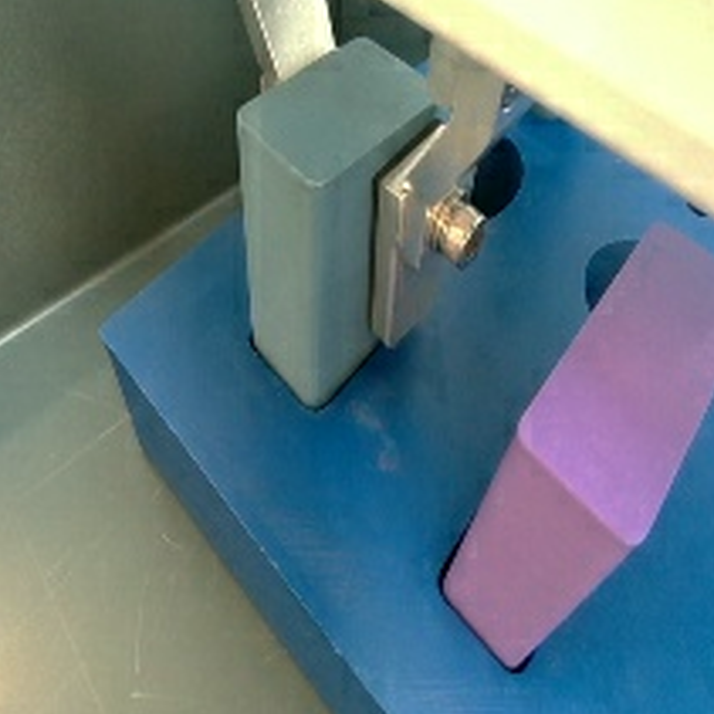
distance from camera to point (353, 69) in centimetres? Approximately 12.0 centimeters
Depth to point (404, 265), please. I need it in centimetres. Approximately 12.1 centimeters
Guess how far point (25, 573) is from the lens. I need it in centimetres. Approximately 15.7 centimeters
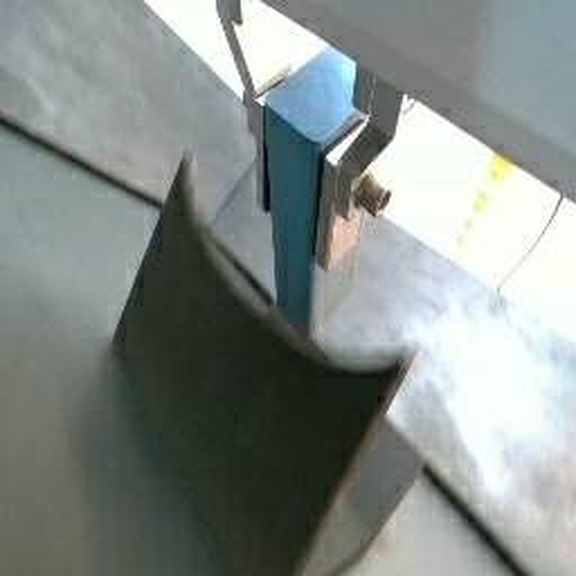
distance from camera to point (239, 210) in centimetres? Approximately 51.2 centimeters
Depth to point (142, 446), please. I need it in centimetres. Approximately 13.0 centimeters
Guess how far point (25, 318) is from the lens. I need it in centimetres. Approximately 14.4 centimeters
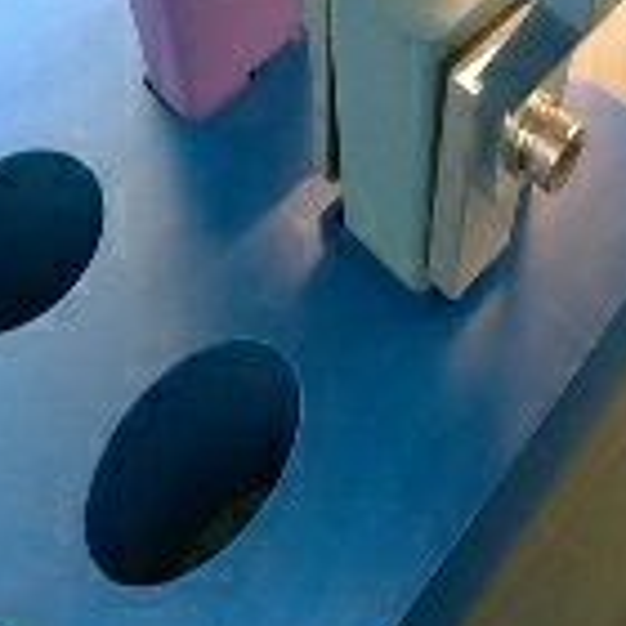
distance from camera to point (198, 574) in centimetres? Approximately 12.6 centimeters
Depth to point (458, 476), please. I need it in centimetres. Approximately 13.0 centimeters
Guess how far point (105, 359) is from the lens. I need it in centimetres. Approximately 15.0 centimeters
